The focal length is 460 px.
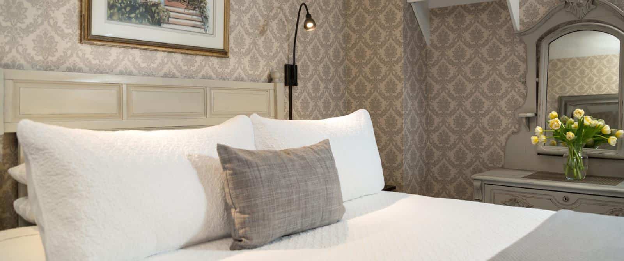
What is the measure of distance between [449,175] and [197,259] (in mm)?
2416

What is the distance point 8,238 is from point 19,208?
192mm

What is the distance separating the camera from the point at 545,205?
246cm

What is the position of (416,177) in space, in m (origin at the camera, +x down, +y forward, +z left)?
(0.34, 3.24, -0.74)

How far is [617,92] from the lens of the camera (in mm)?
2508

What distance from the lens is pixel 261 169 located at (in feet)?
4.60

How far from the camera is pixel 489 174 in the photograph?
2725 millimetres

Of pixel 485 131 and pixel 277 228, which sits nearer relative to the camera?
pixel 277 228

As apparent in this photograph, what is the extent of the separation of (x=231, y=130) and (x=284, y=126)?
0.83ft

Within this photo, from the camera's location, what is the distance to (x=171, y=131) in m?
1.47

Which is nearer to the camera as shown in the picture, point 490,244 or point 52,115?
point 490,244

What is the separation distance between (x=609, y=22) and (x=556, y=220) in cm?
154

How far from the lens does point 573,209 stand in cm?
238

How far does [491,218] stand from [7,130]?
70.0 inches

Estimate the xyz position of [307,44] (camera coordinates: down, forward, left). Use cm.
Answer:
(-56, 298, 3)

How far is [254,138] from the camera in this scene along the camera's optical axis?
1.75 meters

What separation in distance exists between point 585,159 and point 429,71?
1227mm

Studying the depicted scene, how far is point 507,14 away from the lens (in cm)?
298

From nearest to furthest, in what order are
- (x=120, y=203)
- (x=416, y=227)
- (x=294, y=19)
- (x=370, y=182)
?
(x=120, y=203) → (x=416, y=227) → (x=370, y=182) → (x=294, y=19)

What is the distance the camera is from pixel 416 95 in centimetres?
322

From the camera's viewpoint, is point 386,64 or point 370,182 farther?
point 386,64

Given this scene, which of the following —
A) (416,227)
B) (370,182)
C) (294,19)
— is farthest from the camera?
(294,19)

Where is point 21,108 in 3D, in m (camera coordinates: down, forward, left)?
(-0.08, 1.69, 1.07)
